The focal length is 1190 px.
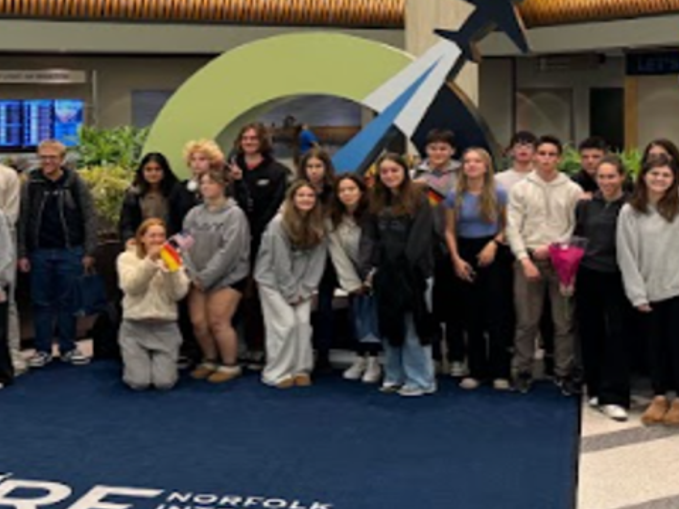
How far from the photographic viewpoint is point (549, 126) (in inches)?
807

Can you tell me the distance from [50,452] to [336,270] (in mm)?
2189

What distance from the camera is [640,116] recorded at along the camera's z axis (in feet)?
60.4

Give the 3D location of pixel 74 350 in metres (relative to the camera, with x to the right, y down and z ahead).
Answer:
(-1.81, 0.65, 8.18)

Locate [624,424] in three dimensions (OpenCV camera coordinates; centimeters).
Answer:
(153, 90, 661)

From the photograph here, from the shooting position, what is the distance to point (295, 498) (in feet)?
17.4

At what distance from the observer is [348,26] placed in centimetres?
1777

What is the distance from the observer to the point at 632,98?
60.5 ft

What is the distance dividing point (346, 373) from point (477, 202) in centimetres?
139

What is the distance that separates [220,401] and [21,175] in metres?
2.65

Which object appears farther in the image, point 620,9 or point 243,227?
point 620,9

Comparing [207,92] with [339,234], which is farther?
[207,92]

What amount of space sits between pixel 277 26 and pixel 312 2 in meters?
0.72

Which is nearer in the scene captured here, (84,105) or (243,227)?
(243,227)

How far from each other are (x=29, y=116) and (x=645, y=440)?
38.2 ft

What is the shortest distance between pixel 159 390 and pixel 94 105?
1002cm

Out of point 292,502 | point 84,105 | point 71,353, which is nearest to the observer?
point 292,502

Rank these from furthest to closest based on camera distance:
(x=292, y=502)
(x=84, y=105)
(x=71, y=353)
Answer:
(x=84, y=105) → (x=71, y=353) → (x=292, y=502)

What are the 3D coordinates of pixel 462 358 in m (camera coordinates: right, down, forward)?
(0.78, 0.65, 7.70)

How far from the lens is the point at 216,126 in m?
9.07

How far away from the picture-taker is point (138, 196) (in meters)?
7.82

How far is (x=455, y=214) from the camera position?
23.8 ft

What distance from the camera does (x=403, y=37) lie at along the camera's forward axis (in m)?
18.8
